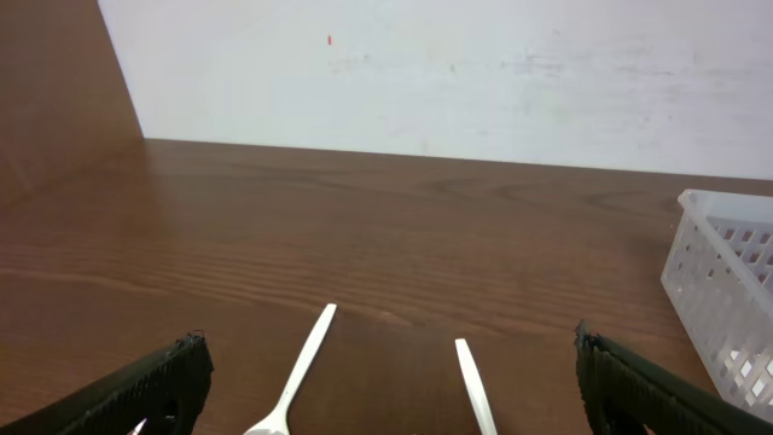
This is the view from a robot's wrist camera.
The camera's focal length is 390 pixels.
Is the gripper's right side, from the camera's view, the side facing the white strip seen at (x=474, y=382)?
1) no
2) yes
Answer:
2
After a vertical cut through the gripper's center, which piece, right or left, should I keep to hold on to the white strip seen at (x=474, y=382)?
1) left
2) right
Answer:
2
